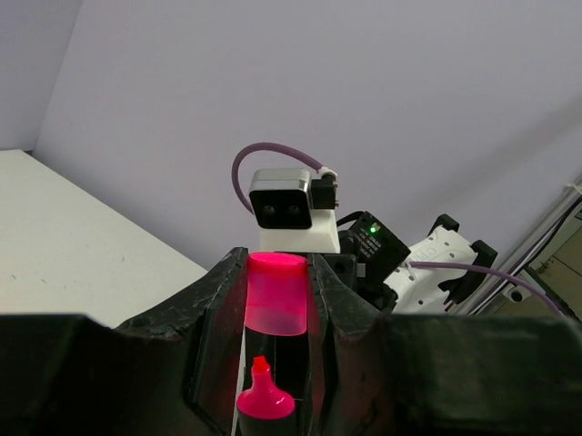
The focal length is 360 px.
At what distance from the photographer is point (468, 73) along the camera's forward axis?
630 mm

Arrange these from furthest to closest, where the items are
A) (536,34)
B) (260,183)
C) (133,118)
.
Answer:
(133,118), (536,34), (260,183)

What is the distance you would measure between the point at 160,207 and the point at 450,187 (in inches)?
24.34

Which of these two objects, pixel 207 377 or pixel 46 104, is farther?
pixel 46 104

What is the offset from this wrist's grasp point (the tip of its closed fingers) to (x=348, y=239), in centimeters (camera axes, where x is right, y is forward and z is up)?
(5.7, 16.7, 0.1)

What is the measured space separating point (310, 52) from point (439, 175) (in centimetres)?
34.1

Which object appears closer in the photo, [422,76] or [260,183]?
[260,183]

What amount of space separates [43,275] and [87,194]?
289 millimetres

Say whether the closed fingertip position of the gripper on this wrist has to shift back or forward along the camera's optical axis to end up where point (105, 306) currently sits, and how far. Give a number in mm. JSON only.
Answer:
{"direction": "forward", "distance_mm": 406}

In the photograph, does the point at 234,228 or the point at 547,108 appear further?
the point at 234,228

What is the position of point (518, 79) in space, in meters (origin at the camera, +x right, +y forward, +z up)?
(0.399, 0.618, 0.249)

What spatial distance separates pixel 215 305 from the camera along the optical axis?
0.287 feet

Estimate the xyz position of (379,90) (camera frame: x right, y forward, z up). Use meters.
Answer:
(0.165, 0.664, 0.245)

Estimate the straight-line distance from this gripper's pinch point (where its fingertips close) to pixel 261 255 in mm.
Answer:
7

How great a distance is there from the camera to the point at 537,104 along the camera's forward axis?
24.54 inches

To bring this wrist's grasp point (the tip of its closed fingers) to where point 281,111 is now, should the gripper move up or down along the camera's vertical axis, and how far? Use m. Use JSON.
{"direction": "up", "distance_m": 0.235}

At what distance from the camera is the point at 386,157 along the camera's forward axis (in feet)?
2.283

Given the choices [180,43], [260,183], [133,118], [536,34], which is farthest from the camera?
[133,118]

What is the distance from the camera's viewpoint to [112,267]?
2.081ft

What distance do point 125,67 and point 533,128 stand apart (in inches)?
31.49

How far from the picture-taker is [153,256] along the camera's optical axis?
2.384 feet

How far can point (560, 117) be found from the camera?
62.3cm

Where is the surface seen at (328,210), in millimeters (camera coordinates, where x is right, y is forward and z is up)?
(28, 264, 8)

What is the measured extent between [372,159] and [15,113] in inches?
28.80

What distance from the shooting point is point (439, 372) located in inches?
1.22

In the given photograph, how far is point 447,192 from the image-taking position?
0.693 meters

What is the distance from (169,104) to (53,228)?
329 mm
